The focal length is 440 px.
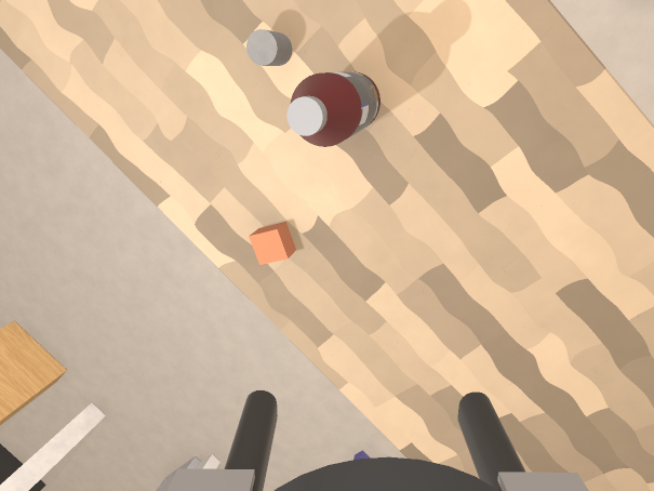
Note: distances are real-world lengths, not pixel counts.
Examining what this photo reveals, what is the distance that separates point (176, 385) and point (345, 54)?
157.7 cm

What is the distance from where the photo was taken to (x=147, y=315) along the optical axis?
5.366 feet

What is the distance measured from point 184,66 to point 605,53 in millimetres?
916

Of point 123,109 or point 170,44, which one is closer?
point 170,44

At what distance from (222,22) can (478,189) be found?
35.2 cm

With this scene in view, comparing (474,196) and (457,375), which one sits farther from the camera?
(457,375)

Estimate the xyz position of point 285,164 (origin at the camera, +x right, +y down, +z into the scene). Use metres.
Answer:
(-0.051, -0.101, 0.554)

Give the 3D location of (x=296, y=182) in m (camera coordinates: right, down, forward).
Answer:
(-0.038, -0.080, 0.559)

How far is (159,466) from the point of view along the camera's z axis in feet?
6.396

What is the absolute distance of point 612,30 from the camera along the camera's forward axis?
0.946 meters

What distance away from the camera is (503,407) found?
0.593 metres

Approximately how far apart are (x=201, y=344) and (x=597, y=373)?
1.350 metres

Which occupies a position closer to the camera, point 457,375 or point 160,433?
point 457,375

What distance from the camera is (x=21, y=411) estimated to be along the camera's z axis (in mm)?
2088

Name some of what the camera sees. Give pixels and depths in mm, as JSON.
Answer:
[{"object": "block", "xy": [272, 243], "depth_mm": 565}, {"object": "cylinder", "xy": [268, 48], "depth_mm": 464}, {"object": "bottle", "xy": [333, 107], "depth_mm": 369}]

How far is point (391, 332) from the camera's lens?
599 millimetres

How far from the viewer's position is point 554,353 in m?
0.545

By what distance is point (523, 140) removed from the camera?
1.536ft
